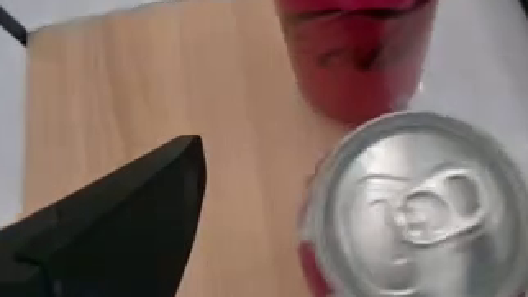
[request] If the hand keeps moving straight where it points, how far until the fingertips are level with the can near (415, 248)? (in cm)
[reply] 1.0 cm.
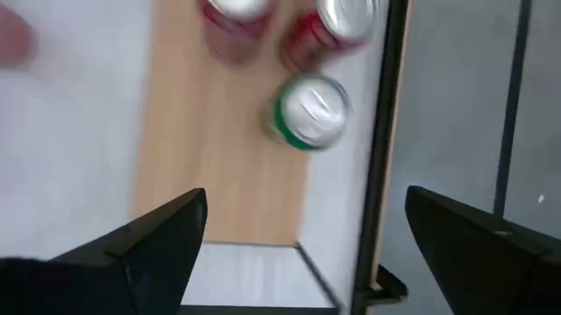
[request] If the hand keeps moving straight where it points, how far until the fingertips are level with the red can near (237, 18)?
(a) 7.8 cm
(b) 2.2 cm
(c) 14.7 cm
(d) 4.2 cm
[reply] c
